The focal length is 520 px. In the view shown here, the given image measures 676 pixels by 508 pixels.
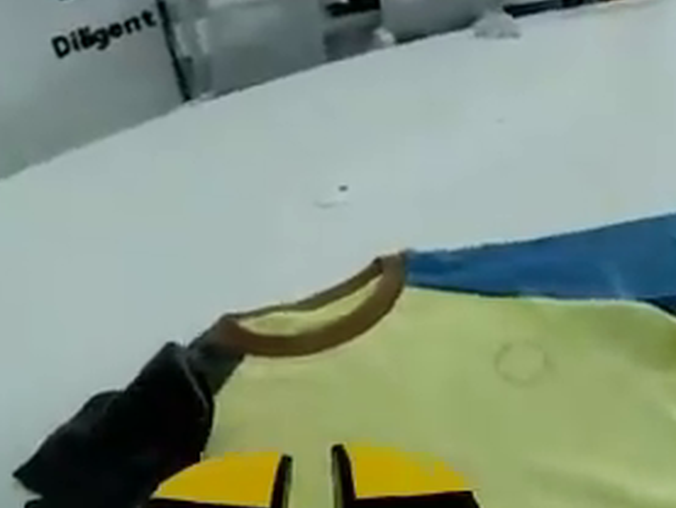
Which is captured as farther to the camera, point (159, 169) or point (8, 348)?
point (159, 169)

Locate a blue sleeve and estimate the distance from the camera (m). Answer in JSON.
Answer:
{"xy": [645, 262], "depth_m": 0.324}

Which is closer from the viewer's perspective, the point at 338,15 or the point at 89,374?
the point at 89,374

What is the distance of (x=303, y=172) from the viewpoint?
575mm

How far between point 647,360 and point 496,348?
93mm

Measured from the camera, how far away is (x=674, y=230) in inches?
13.62

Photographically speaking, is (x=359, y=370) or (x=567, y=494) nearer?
(x=567, y=494)

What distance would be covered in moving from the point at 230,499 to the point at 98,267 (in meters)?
0.44

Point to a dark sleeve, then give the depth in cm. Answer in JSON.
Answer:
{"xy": [106, 433], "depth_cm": 24.2}

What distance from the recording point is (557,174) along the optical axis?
46.4 cm

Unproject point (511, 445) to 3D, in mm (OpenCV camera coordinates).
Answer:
(86, 94, 233)

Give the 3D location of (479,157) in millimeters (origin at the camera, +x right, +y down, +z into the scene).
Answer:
(150, -99, 526)

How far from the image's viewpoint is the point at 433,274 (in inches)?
14.22

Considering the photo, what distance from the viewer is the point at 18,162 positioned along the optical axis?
2.21 metres

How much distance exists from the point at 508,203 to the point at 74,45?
2.46 m

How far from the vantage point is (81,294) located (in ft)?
1.42

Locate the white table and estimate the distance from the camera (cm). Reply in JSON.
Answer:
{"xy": [233, 157], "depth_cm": 66.4}

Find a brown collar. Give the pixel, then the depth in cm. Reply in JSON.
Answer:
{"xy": [311, 323], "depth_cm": 33.9}

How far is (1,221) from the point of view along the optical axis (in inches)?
25.49

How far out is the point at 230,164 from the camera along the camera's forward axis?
644 millimetres

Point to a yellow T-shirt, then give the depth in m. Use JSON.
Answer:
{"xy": [596, 428], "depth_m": 0.228}

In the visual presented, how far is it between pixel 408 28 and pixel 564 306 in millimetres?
2149
